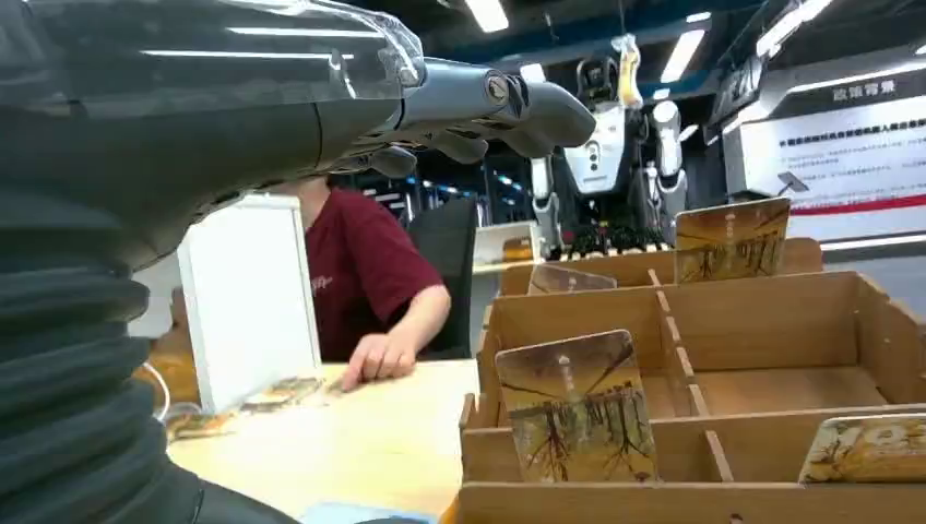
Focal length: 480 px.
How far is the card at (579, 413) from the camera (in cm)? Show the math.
Real size ≈ 5.2 cm
Opposite edges: (511, 427), (646, 401)
Apparent size = sqrt((646 - 511)^2 + (427 - 401)^2) = 137 px
Depth = focal length * real size / apparent size = 480 * 5.2 / 137 = 18.2 cm
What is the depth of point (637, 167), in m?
2.014
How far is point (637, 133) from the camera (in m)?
1.974
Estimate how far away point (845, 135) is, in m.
4.219
